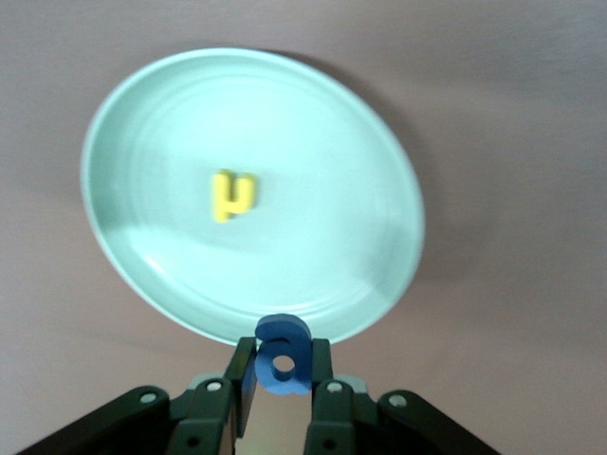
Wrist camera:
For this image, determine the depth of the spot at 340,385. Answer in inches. 4.7 in.
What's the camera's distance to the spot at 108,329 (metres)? 0.330 m.
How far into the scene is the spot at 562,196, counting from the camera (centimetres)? 20.4 cm.
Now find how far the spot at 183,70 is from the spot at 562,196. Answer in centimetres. 21.4 cm.
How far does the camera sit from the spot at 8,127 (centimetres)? 23.4 cm.
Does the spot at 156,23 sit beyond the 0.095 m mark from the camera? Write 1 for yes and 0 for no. 1
